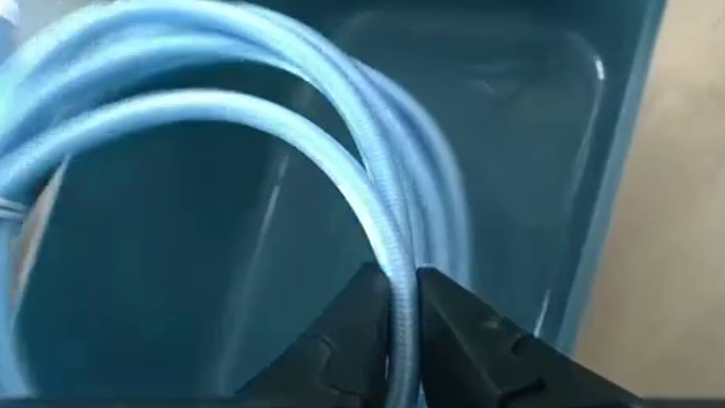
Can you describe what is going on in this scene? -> A dark gripper at the bottom of the view is at a light blue cable that is looped into a coil. The coil is above a dark teal bin, which rests on a tan surface.
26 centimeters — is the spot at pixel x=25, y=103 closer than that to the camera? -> yes
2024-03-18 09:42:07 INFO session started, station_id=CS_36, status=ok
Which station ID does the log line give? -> The log line gives the station ID as CS_36.
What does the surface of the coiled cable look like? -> It has a fine, woven-looking texture.
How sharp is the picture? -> Somewhat blurry and soft
